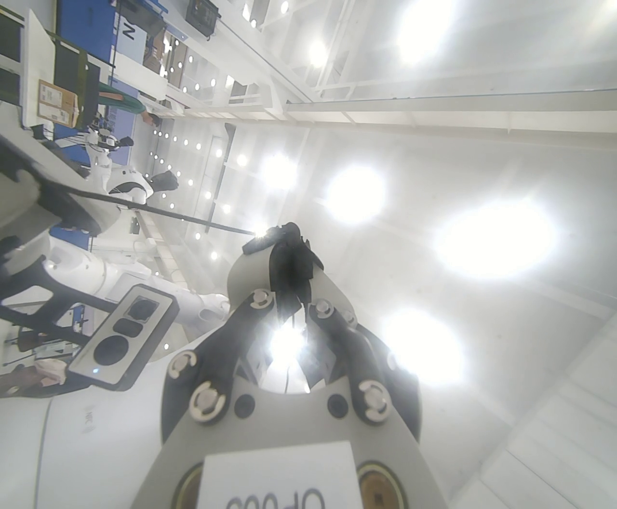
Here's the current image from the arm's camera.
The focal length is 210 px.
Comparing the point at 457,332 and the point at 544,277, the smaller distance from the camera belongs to the point at 544,277.
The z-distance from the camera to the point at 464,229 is 6.2 feet.
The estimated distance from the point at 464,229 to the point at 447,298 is 2.3 feet.
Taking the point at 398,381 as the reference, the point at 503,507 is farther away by 4.6 feet.
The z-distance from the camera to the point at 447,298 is 7.1 feet.
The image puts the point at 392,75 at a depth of 8.7 feet.
